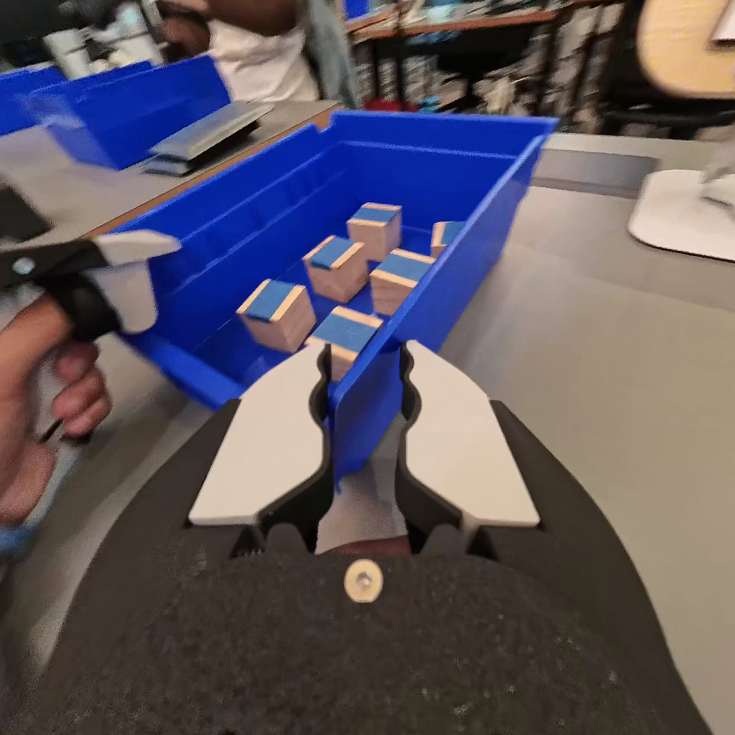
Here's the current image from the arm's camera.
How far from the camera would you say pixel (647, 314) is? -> 23.7 centimeters
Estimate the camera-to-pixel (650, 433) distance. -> 18.2 centimeters
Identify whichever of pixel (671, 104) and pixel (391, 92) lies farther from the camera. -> Pixel (391, 92)
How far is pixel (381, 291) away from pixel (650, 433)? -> 19.7 centimeters
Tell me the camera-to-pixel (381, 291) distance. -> 24.9 centimeters
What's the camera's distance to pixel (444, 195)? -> 30.5 centimeters
